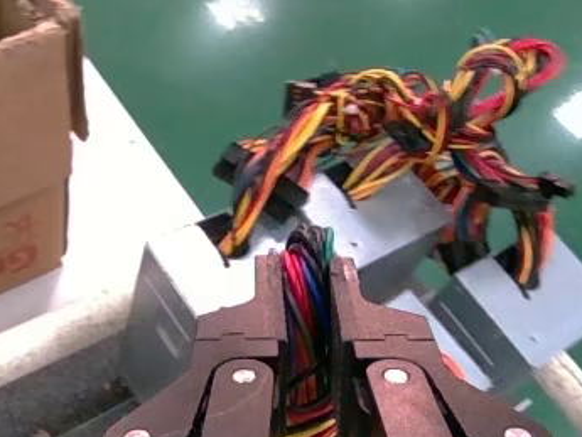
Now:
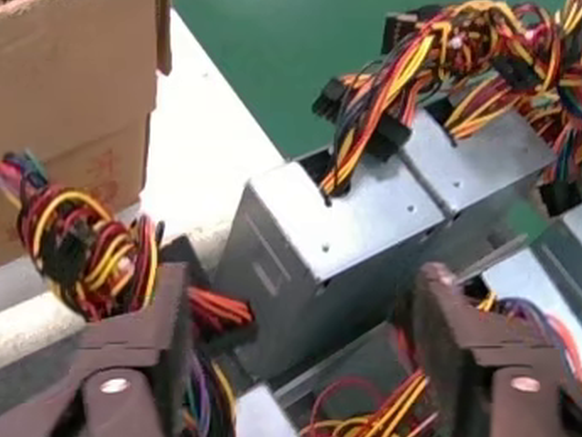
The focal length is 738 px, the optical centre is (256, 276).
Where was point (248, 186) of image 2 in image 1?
[147, 249]
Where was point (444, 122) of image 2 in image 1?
[343, 184]
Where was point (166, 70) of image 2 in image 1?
[82, 135]
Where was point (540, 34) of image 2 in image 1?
[428, 101]
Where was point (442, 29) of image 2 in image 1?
[338, 96]
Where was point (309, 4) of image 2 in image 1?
[247, 75]
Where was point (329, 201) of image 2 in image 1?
[228, 262]
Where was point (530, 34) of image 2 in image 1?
[419, 101]
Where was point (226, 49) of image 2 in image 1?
[166, 118]
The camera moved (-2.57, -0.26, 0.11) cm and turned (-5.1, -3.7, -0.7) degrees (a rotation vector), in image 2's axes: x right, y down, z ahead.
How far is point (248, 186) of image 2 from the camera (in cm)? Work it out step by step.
Same point in image 1: (147, 249)
Lens distortion: small
With the camera's turn undone = (147, 249) rotated by (5.1, 3.7, 0.7) degrees = (195, 182)
Shift in x = 195 - 248 = -53 px
Pixels from centre = 195 - 256 = -61 px
Depth = (focal length · move right - pixels from centre · move ahead) / shift = (738 · (-2.57) - (-61) · 0.11) / (-53) = (-1896.66 - (-6.71)) / (-53) = -1889.95 / (-53) = 35.7 cm
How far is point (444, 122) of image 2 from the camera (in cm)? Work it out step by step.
Same point in image 1: (343, 184)
Lens distortion: small
With the camera's turn undone = (343, 184) rotated by (5.1, 3.7, 0.7) degrees = (395, 116)
Shift in x = 395 - 444 = -49 px
Pixels from centre = 395 - 256 = 139 px
Depth = (focal length · move right - pixels from centre · move ahead) / shift = (738 · (-2.57) - 139 · 0.11) / (-49) = (-1896.66 - 15.29) / (-49) = -1911.95 / (-49) = 39.0 cm
